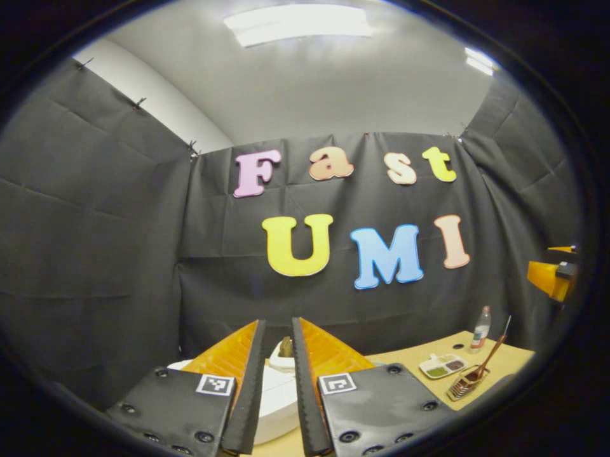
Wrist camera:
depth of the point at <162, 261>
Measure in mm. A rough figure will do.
934 millimetres
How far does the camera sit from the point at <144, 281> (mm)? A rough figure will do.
773 millimetres
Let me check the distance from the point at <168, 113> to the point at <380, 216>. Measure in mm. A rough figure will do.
2586 millimetres
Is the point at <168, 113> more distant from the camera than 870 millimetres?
yep
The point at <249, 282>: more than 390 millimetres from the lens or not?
yep
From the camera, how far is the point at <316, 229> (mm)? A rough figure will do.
996 millimetres
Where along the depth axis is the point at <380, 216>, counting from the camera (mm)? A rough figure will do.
972 millimetres
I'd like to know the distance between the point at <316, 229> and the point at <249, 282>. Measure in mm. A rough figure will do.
456 millimetres
